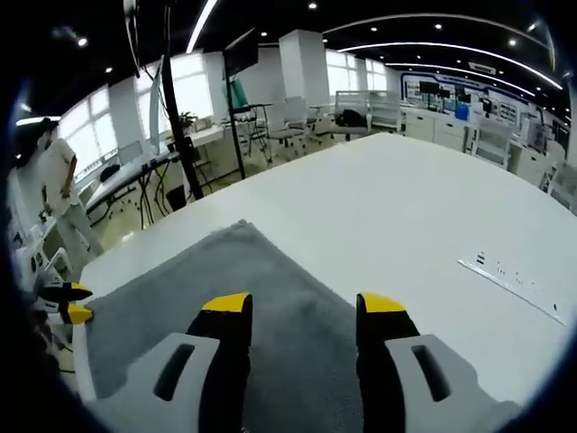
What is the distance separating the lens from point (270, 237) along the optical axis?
0.869ft

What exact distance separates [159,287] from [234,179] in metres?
2.44

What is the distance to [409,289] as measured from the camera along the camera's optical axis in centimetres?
16.5

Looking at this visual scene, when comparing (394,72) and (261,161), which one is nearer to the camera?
(261,161)

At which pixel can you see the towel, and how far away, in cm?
[172, 293], 18.7 cm

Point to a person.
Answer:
(59,186)

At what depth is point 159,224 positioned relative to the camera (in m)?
0.33

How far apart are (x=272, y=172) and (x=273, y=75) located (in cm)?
473.7

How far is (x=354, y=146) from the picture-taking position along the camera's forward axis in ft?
1.94

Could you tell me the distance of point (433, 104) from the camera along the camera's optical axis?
349.3 cm

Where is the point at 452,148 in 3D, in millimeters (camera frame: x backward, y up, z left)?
(-1602, 728, -1797)

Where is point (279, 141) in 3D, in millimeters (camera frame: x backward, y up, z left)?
(-2880, 1101, 283)

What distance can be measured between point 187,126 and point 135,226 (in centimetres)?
156.2

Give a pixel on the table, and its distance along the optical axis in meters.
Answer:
(406, 207), 0.283 meters

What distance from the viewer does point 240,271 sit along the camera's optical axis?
0.21m

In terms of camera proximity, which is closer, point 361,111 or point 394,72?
point 361,111

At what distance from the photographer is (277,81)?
3970 mm

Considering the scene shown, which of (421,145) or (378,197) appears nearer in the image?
(378,197)

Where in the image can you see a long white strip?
[514, 275]

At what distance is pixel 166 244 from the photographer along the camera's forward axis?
27.6 cm

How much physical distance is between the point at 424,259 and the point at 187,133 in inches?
113.50
